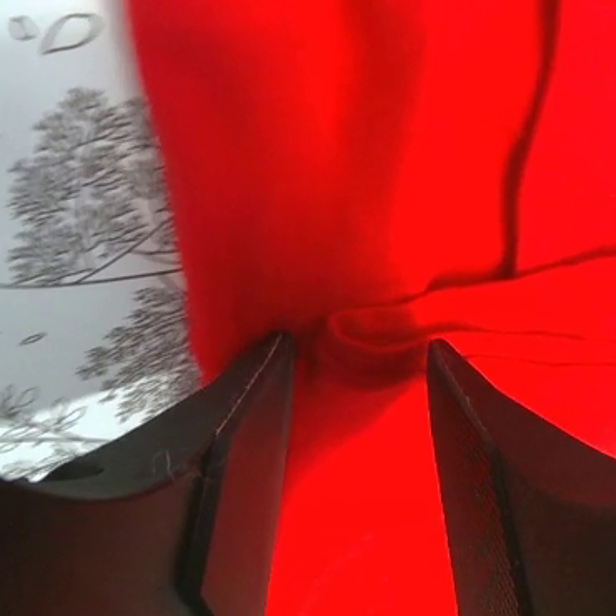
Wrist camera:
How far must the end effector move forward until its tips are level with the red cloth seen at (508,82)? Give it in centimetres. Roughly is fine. About 3 cm.
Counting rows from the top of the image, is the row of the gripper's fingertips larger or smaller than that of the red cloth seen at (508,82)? The row number is larger for the gripper's fingertips.
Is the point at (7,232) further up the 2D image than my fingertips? Yes.
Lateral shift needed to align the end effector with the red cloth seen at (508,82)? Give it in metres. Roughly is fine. 0.03 m to the right or so.
